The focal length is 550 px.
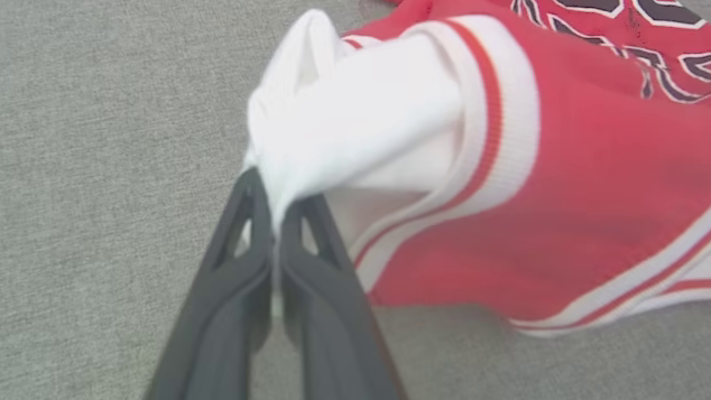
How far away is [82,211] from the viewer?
0.213 m

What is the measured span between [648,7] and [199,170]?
0.779 feet

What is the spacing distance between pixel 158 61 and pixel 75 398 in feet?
0.497

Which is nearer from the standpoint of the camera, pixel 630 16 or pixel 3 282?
pixel 3 282

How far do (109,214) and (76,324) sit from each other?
0.144ft

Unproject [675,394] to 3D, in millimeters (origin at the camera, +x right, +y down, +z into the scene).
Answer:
(122, 75, 230)

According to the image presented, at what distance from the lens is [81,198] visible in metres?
0.216

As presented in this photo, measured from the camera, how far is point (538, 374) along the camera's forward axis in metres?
0.222

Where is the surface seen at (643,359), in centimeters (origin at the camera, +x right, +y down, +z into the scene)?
(11.1, 6.2, 23.2)

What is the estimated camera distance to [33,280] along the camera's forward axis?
19.9 cm

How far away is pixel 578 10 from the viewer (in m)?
0.273

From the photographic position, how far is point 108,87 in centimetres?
24.2

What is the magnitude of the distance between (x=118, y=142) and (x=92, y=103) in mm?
26

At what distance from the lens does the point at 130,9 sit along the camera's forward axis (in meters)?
0.268

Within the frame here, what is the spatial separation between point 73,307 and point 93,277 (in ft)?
0.042

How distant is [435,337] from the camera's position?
218 mm

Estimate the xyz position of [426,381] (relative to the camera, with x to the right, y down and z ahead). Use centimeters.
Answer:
(2.5, 6.6, 21.2)

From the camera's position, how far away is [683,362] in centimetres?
23.5

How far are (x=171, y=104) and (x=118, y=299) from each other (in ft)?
0.297
